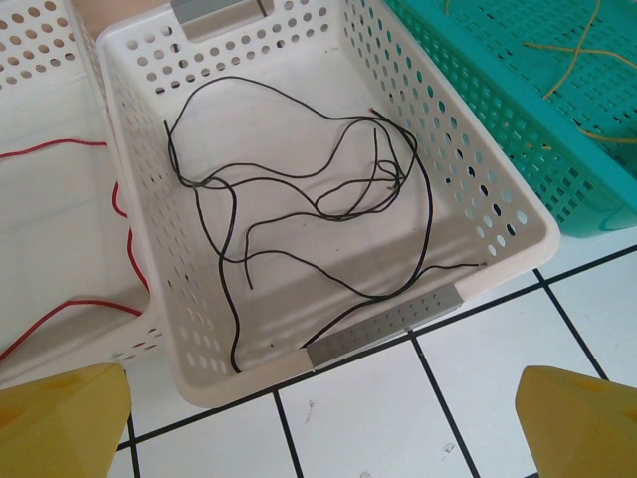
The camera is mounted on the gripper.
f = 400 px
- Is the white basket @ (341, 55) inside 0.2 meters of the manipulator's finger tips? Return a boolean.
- false
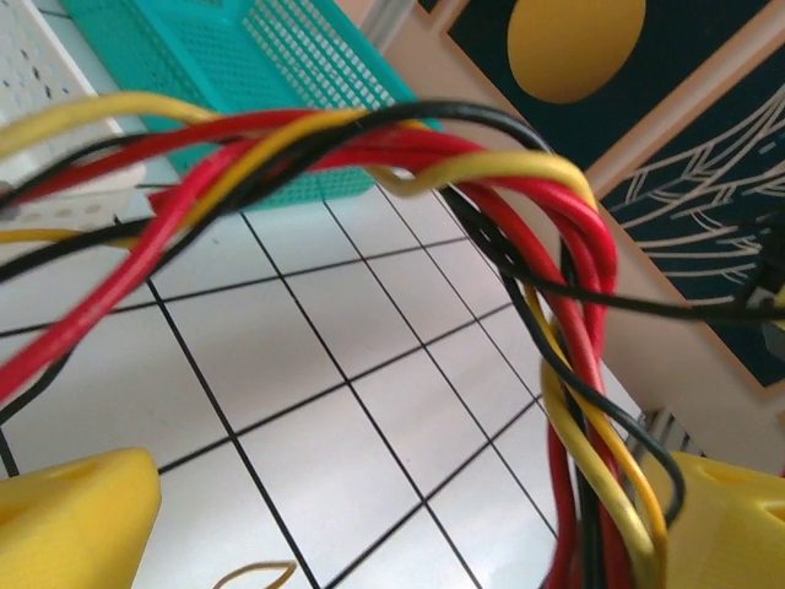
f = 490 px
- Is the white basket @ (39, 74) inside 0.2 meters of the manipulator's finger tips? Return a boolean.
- false
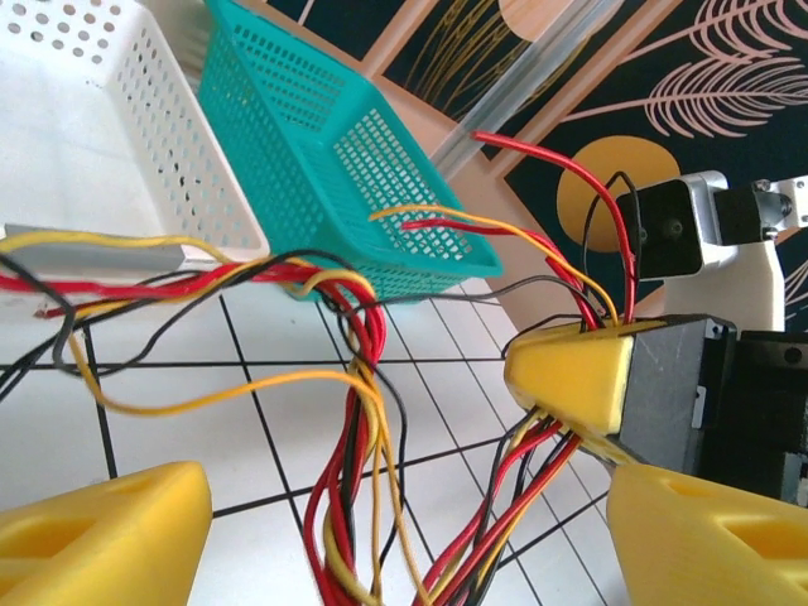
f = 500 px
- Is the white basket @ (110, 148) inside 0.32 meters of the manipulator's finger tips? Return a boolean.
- false
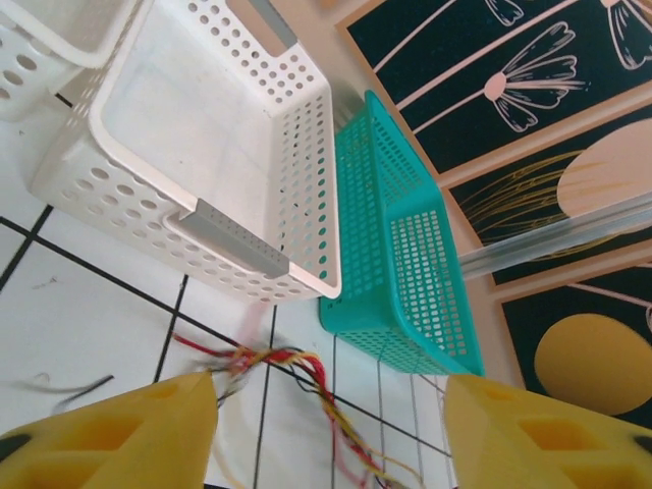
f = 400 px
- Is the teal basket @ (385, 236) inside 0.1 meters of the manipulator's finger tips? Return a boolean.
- false
